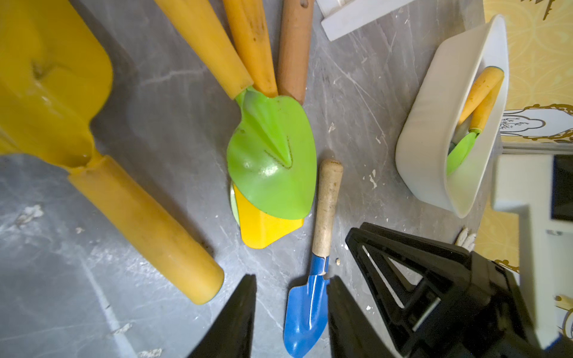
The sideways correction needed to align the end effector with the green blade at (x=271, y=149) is 0.4 inches left.
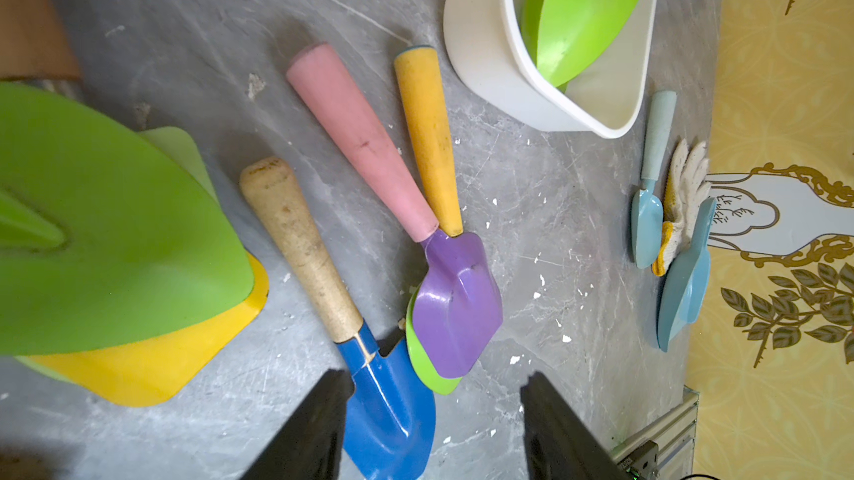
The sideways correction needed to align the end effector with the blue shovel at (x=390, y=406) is 0.8 inches left.
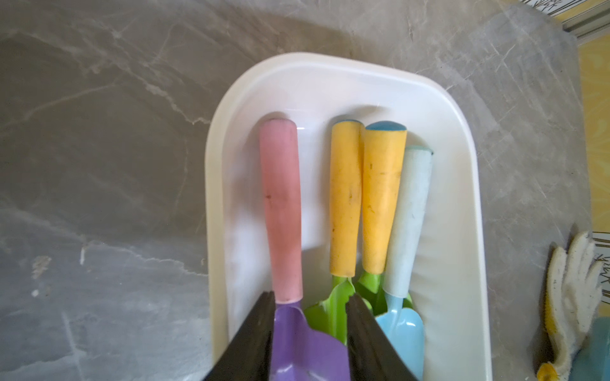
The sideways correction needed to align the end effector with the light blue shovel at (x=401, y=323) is 2.9 inches right.
